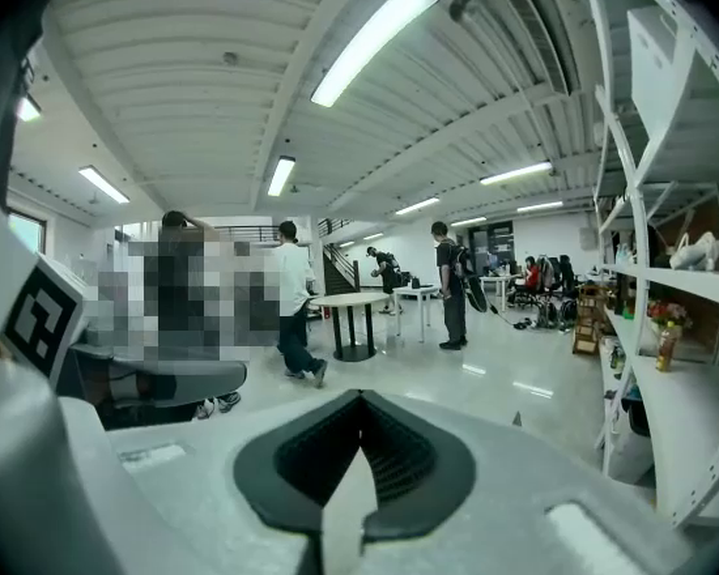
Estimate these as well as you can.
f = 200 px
**From the camera's viewpoint, is the spot at (481, 263) closer in than the spot at (526, 282)? Return a boolean.**
false

**From the camera's viewpoint, is the spot at (367, 201) closer in than the spot at (524, 375)? Return a boolean.**
false

**From the camera's viewpoint, is the spot at (315, 262) closer in than the spot at (384, 124)? Return a boolean.**
false

**How far is the spot at (514, 204) from me, looking through this camera, in centimetres?**
417 cm

**So how far is the spot at (524, 375) from the spot at (481, 263), in centimetres?**
393 cm

**How far from the spot at (315, 262) is the spot at (367, 201), in centimetres?**
197 cm

